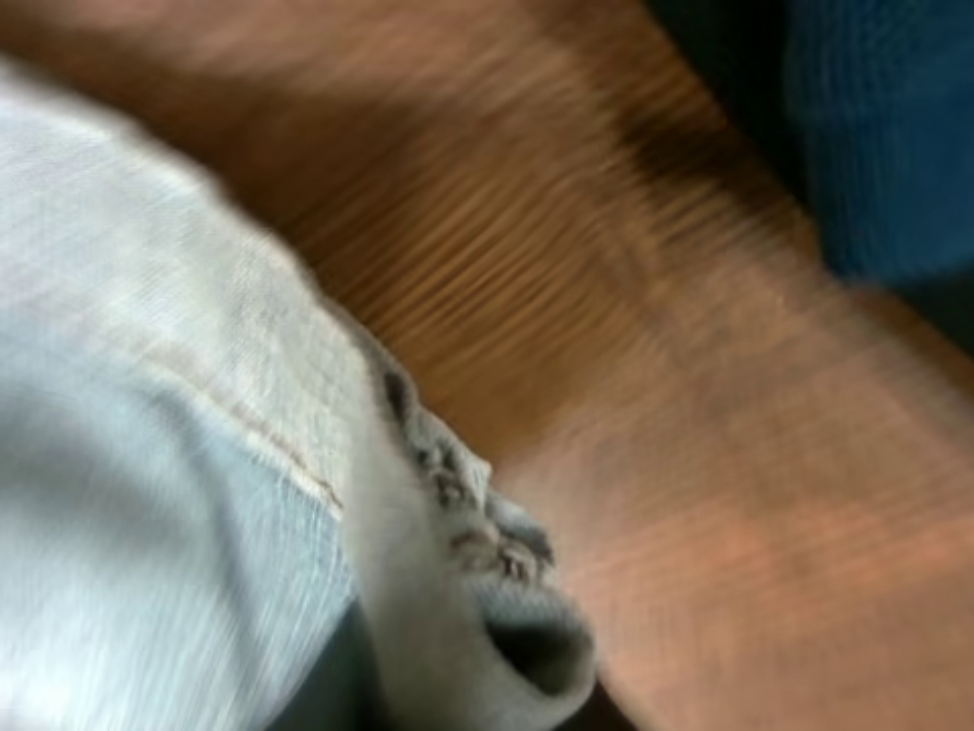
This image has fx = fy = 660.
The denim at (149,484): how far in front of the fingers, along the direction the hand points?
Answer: About 27 mm.
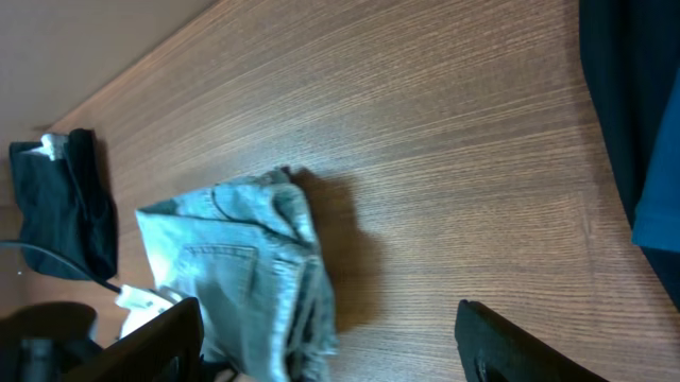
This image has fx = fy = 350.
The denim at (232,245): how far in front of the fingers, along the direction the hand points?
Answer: About 181 mm.
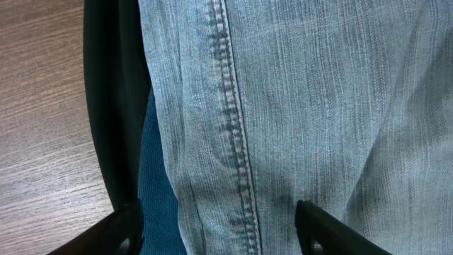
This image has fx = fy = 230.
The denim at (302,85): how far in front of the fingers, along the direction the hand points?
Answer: About 28 mm.
